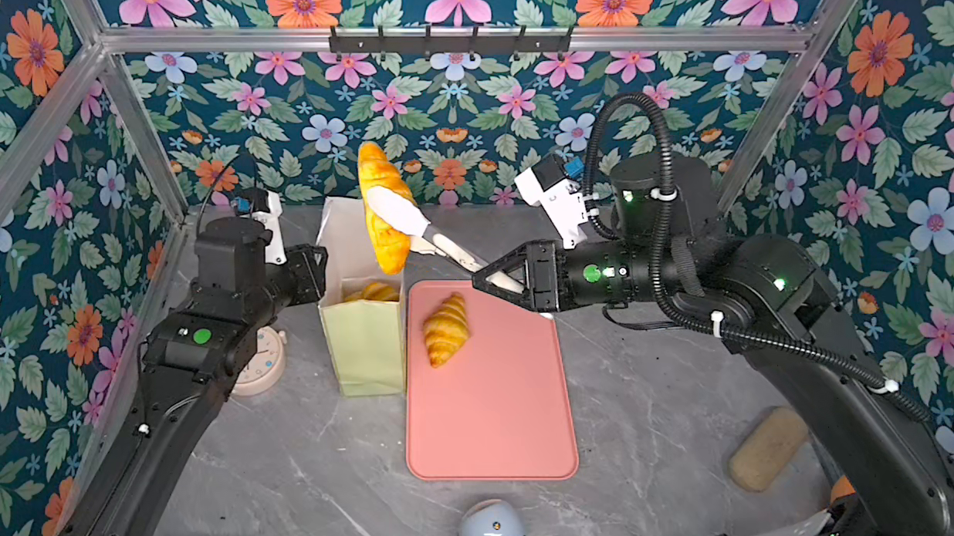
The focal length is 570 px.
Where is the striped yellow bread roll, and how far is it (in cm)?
(375, 291), 94.9 cm
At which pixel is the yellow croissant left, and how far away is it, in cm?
(446, 327), 98.5 cm
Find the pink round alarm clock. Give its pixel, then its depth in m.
(261, 375), 0.951 m
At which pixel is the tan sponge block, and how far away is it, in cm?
(752, 464), 86.4 cm
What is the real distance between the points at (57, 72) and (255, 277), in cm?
59.0
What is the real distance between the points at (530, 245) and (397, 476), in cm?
52.0
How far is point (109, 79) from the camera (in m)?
0.993
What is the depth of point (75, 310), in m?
0.937
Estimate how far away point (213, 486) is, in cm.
87.2
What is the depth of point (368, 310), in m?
0.763
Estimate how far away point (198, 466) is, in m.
0.891
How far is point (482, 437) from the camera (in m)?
0.911
